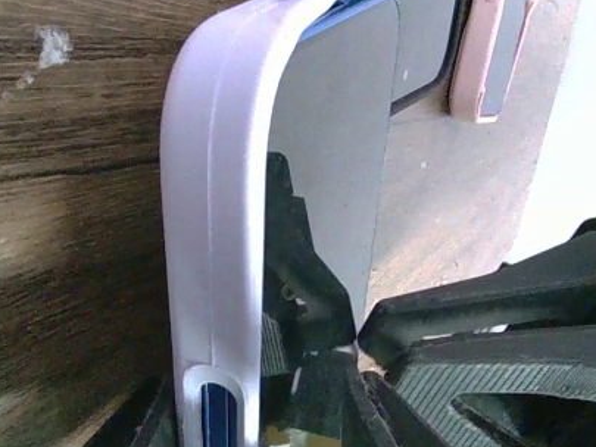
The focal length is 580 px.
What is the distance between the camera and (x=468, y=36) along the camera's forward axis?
0.757 feet

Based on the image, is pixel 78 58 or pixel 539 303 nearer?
pixel 78 58

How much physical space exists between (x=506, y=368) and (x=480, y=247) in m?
0.336

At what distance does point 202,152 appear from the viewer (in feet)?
0.221

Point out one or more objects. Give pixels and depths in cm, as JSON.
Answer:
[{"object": "bendy case", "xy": [218, 208], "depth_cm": 6.9}]

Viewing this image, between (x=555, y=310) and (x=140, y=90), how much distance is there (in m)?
0.124

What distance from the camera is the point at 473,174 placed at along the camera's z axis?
0.342 metres

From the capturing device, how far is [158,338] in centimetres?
10.7

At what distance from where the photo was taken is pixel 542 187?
0.712m

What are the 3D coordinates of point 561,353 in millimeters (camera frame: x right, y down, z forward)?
(57, 28, 129)

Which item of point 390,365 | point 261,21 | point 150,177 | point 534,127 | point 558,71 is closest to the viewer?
point 261,21

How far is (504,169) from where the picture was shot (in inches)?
17.53

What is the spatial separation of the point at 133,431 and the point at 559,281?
0.120 metres

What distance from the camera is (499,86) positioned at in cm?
26.8

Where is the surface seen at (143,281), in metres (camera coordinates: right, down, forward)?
(-0.027, 0.010, 0.098)

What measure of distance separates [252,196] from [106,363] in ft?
0.154

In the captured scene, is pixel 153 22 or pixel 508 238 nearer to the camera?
pixel 153 22

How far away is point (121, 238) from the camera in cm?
9.0
